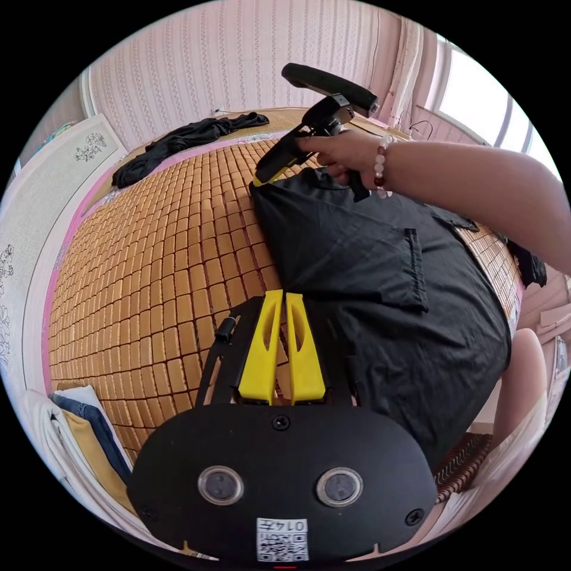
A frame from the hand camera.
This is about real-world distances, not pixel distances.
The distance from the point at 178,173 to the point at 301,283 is 53.1 cm.
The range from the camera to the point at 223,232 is 25.6 cm.
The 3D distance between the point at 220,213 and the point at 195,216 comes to 5.3 cm.
